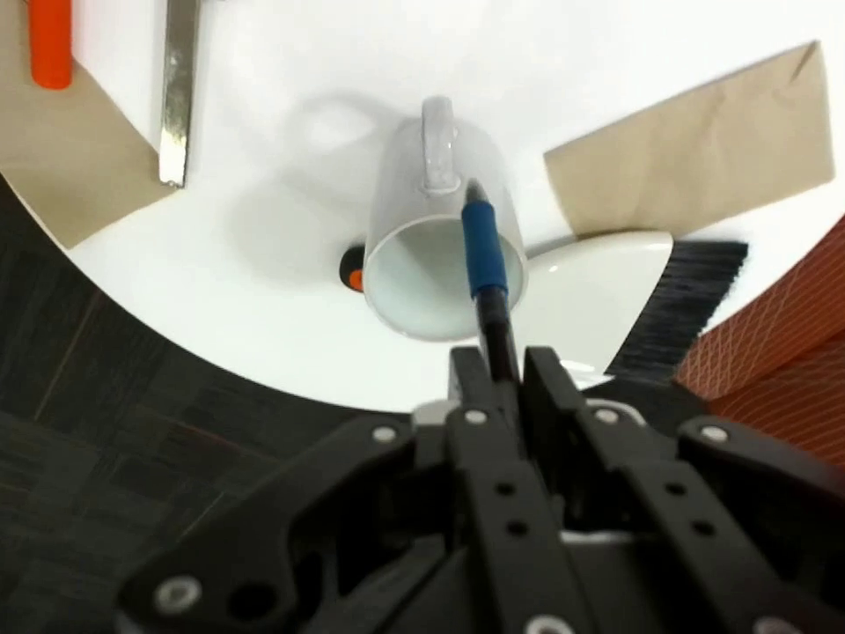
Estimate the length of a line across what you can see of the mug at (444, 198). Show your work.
Physical size ≈ 13.6 cm
Edges: (444, 97), (444, 340)
Size in the image = 340 - 97 = 243 px
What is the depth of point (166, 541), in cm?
235.8
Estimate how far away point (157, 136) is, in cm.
42.9
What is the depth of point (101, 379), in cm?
172.7
